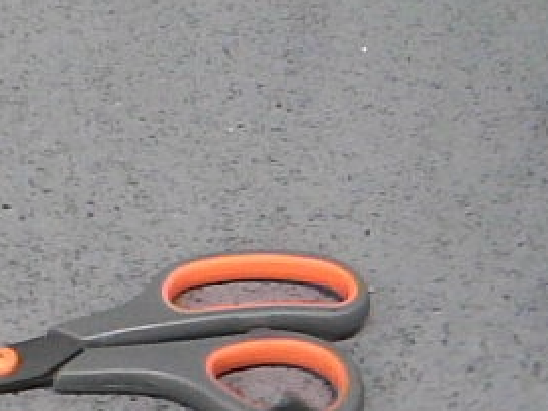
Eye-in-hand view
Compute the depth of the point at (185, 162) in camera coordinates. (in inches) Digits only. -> 15.4
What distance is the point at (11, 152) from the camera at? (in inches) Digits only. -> 15.2
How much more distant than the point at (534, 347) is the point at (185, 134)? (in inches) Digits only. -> 2.7
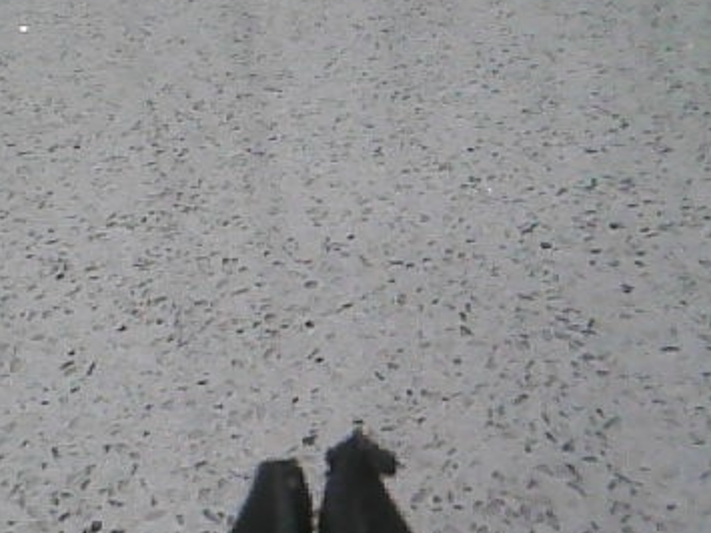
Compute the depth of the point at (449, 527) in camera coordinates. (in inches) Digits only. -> 6.6
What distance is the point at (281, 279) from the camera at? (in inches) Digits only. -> 9.0
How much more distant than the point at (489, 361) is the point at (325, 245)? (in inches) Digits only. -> 1.5
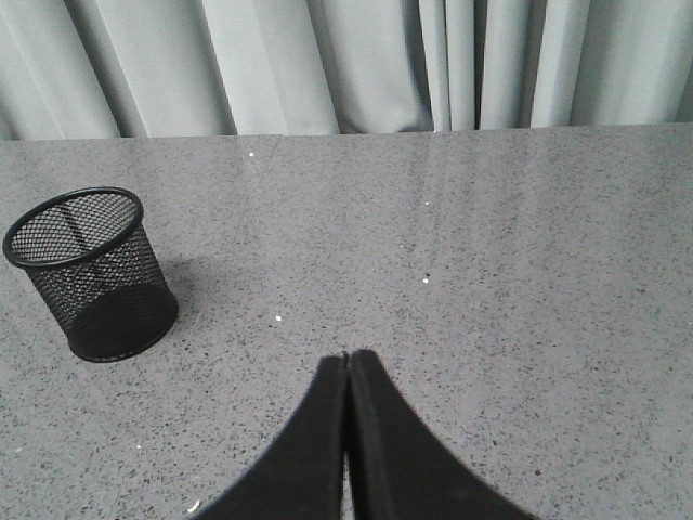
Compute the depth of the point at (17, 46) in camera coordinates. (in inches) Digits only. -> 23.7
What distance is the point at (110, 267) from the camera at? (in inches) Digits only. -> 13.5
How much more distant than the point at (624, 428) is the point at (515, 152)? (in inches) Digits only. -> 9.9
